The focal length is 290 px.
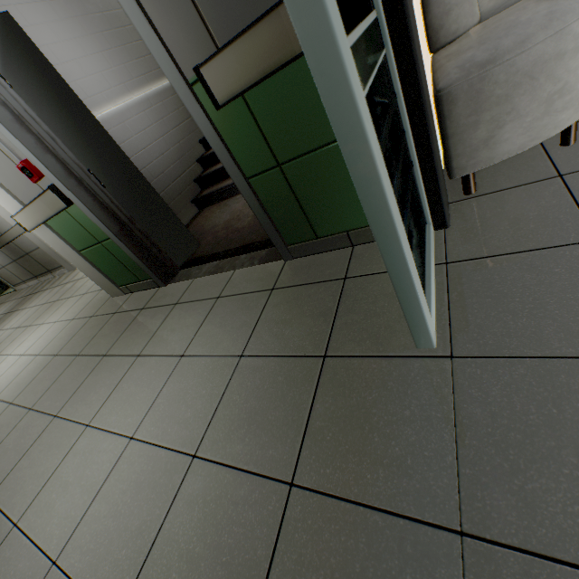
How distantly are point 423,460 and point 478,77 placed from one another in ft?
4.93

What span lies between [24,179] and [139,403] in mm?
2074

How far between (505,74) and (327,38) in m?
1.16

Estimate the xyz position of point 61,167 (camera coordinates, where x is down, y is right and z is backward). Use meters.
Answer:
(-0.91, -1.72, -2.17)

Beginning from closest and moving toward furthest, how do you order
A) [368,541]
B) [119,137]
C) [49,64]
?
[368,541] → [49,64] → [119,137]

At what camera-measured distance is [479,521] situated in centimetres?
71

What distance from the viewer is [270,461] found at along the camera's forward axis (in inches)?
42.1

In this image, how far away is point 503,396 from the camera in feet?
2.85

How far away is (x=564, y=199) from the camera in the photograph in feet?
4.17

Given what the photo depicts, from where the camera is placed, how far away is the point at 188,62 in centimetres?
133

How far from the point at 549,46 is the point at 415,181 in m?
0.68

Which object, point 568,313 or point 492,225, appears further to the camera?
point 492,225

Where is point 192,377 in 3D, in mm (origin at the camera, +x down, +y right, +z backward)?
(497, -548, -1632)

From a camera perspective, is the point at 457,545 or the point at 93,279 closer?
the point at 457,545

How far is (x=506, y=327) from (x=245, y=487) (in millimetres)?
1084

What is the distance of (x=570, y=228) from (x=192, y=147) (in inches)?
178

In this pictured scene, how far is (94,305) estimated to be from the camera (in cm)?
348

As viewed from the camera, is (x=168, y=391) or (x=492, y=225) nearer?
(x=492, y=225)

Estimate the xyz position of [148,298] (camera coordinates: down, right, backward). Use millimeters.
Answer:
(83, -1362, -2803)

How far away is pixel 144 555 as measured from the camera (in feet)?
3.43

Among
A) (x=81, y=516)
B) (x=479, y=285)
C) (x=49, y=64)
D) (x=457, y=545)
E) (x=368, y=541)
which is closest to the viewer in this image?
(x=457, y=545)

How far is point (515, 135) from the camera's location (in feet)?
4.41

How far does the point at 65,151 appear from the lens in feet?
7.26
